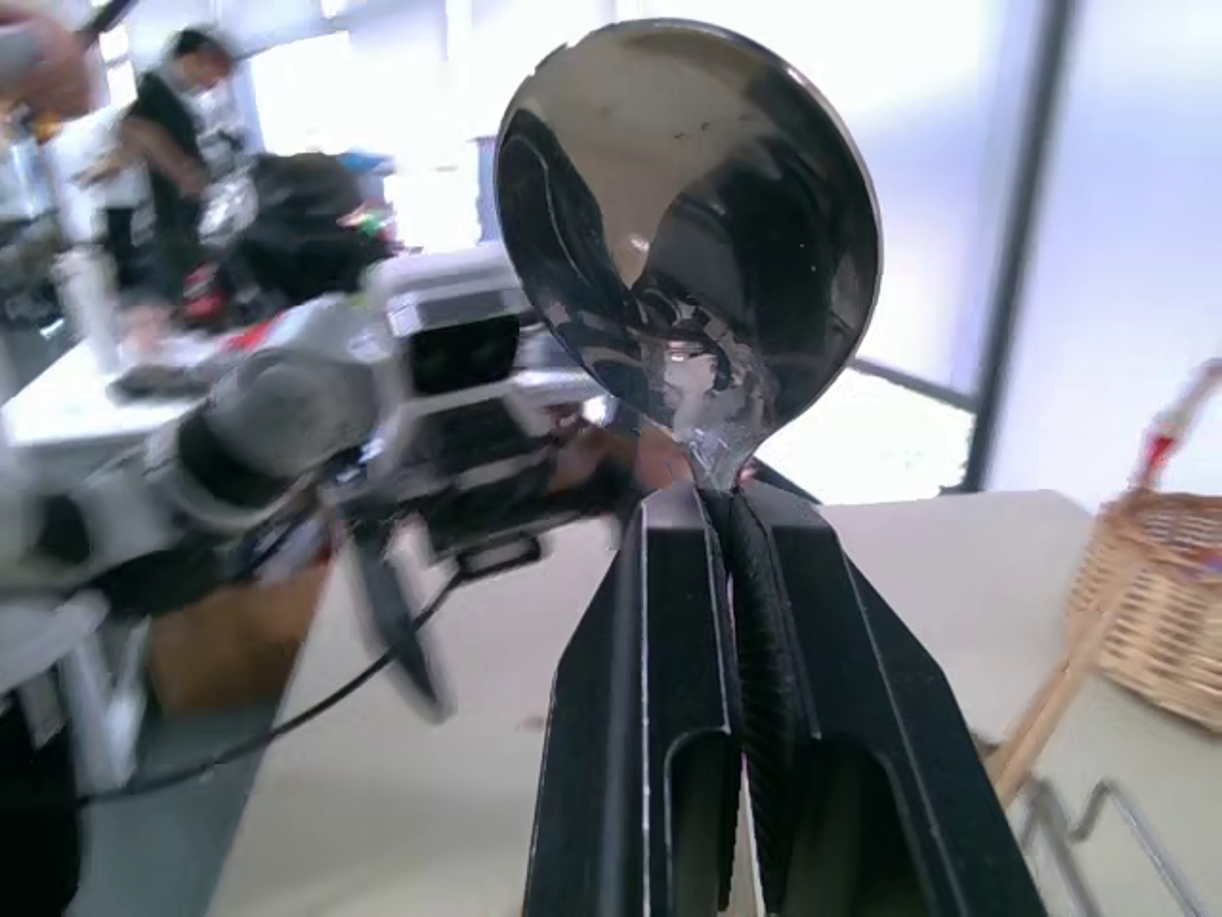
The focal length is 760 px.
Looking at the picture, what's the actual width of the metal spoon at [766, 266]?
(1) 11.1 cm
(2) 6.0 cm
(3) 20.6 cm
2
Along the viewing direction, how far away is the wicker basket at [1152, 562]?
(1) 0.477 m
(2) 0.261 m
1
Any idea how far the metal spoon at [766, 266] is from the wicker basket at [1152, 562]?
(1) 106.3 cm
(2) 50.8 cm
2
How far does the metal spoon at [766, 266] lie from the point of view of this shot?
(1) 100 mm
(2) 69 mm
1
